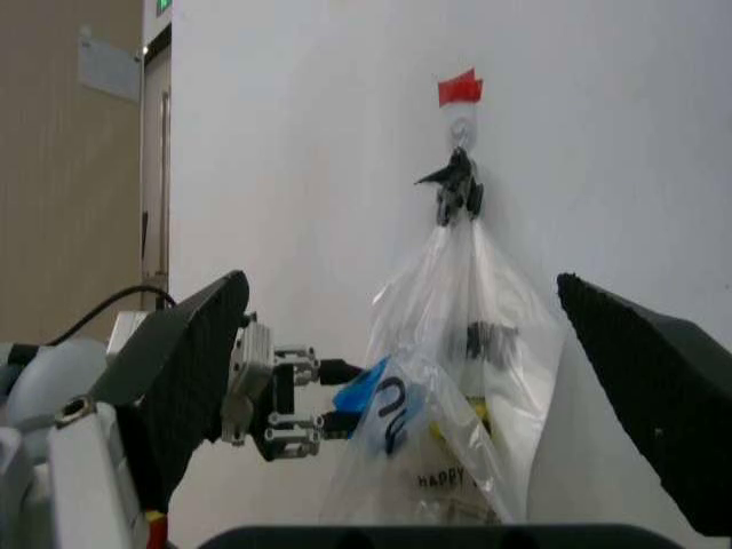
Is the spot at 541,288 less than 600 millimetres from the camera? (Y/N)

Y

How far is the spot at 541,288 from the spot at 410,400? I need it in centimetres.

18.9 centimetres

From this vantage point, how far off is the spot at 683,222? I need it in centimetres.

34.3 centimetres

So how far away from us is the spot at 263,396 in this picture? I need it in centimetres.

36.7 centimetres

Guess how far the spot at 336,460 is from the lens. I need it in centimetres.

59.3 centimetres

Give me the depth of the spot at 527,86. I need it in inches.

16.9 inches

